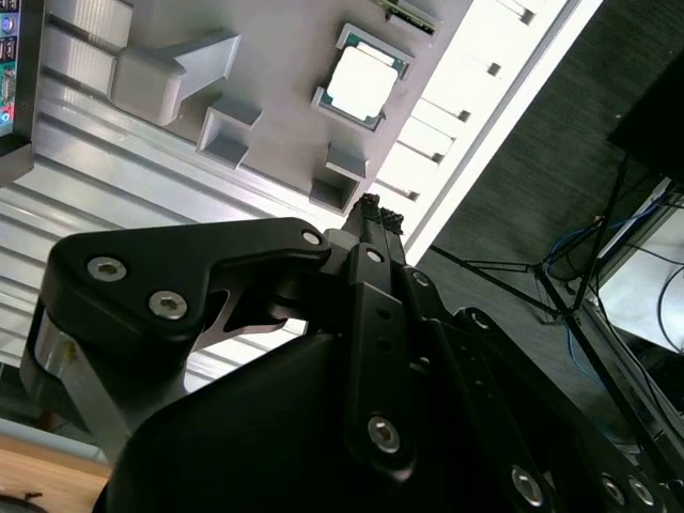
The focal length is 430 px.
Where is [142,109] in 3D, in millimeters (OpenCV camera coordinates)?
(-96, -71, 205)

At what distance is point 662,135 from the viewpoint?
1083 millimetres

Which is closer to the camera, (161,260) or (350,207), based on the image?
(161,260)

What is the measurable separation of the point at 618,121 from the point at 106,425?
1406 mm

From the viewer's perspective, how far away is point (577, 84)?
1.11m

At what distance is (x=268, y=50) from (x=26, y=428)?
3.128 ft

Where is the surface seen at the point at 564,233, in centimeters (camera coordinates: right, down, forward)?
(72.1, -6.7, 135.3)

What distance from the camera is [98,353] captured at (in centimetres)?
7.2

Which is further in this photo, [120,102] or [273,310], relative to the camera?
[120,102]

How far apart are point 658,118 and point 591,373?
1.00m

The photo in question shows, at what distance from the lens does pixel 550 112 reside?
114.9 centimetres

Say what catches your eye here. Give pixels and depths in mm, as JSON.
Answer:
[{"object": "cpu", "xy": [361, 83], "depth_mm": 311}]

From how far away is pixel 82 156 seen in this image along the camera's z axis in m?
0.37

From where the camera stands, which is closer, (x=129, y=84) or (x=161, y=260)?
(x=161, y=260)

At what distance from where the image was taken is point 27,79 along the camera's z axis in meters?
0.32

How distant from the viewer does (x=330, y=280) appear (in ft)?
0.37

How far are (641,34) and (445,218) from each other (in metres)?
1.05

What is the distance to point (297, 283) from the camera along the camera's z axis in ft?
0.36
